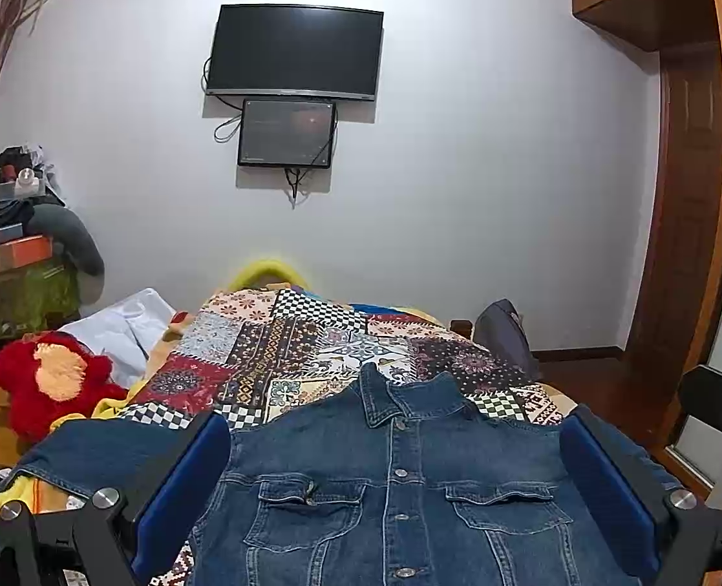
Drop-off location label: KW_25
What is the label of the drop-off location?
The drop-off location label is KW_25.

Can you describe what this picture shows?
A denim jacket is spread out on a bed with a patchwork cover, between two gripper arms with blue pads, with two screens on the wall behind.

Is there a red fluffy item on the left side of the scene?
Yes, there is a red fluffy item on the left.

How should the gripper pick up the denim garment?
Grip the fabric firmly and lift slowly.

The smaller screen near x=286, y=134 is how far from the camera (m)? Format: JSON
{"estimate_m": 1.55}

